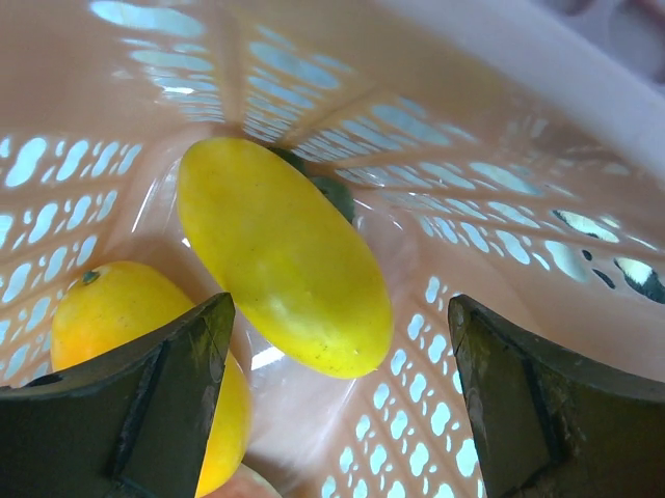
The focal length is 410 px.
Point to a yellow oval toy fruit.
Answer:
(281,254)

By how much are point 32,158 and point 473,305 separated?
0.129 m

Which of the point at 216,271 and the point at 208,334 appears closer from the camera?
the point at 208,334

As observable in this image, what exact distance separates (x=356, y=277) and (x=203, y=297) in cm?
9.7

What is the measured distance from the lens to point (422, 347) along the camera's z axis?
20.2 cm

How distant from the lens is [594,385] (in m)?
0.067

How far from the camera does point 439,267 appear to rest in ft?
0.693

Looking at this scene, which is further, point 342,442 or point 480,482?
point 342,442

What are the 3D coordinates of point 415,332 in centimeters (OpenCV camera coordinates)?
(4.0, 4.3, 21.1)

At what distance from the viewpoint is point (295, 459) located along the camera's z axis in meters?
0.254

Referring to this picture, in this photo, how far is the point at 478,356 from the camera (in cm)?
11.5

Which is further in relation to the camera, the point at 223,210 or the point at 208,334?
the point at 223,210

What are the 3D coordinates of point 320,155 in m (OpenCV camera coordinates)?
(-0.007, -0.039, 0.169)

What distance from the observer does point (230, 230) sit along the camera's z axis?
14.7 centimetres

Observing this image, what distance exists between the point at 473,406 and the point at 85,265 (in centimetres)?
16.7

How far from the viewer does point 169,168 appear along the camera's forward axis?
192mm

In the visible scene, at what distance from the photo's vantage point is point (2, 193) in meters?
0.100

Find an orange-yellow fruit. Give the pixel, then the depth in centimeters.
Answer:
(109, 311), 15.0 centimeters

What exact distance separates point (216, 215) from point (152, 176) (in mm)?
64
